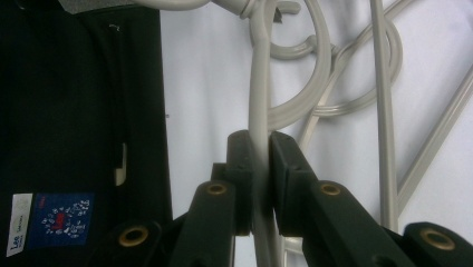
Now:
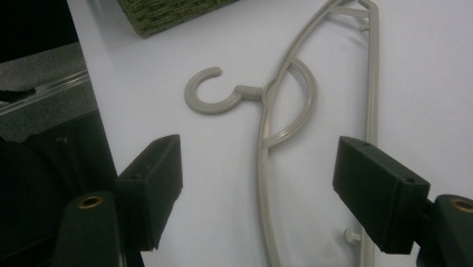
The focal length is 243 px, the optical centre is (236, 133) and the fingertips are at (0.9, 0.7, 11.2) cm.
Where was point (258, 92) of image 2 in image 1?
[332, 51]
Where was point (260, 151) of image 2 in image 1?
[311, 116]
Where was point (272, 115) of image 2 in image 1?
[338, 82]
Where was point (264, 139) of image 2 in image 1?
[319, 106]
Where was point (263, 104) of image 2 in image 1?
[334, 66]
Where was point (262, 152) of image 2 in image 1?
[312, 119]
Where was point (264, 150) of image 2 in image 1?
[315, 118]
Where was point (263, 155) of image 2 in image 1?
[313, 121]
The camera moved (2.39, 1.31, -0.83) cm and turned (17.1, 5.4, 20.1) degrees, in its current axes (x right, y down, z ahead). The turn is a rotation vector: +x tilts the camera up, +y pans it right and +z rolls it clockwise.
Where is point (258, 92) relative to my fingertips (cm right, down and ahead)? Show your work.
In image 1: (332, 51)
Lens distortion: small
Without the rotation = (332, 51) rotated by (-17.1, -5.4, -20.1) degrees = (283, 105)
Parallax in x = 283 − 258 = 25 px
Pixels from centre = 283 − 236 = 47 px
Depth = (focal length × move right − pixels from centre × move ahead) ÷ parallax = (243 × 2.39 − 47 × (-0.83)) ÷ 25 = (580.77 − (-39.01)) ÷ 25 = 619.78 ÷ 25 = 24.8 cm
Right of the camera = (x − centre x) × depth ÷ focal length = (258 − 236) × 24.8 ÷ 243 = 2.2 cm
Down from the camera = (y − centre y) × depth ÷ focal length = (92 − 133) × 24.8 ÷ 243 = -4.2 cm
Offset = (right, down, depth) − fingertips = (2.2, -4.2, 24.8) − (0.9, 0.7, 11.2) = (1.3, -4.9, 13.6) cm
Would closing now pinch that exact spot? no
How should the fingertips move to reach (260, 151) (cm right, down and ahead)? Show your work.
In image 1: (311, 116)
Lens distortion: small
Without the rotation = (311, 116) rotated by (-17.1, -5.4, -20.1) degrees = (290, 167)
Parallax in x = 290 − 260 = 30 px
Pixels from centre = 290 − 236 = 54 px
Depth = (focal length × move right − pixels from centre × move ahead) ÷ parallax = (243 × 2.39 − 54 × (-0.83)) ÷ 30 = (580.77 − (-44.82)) ÷ 30 = 625.59 ÷ 30 = 20.9 cm
Right of the camera = (x − centre x) × depth ÷ focal length = (260 − 236) × 20.9 ÷ 243 = 2.1 cm
Down from the camera = (y − centre y) × depth ÷ focal length = (151 − 133) × 20.9 ÷ 243 = 1.5 cm
Offset = (right, down, depth) − fingertips = (2.1, 1.5, 20.9) − (0.9, 0.7, 11.2) = (1.2, 0.8, 9.7) cm
Would closing now pinch that exact spot? no
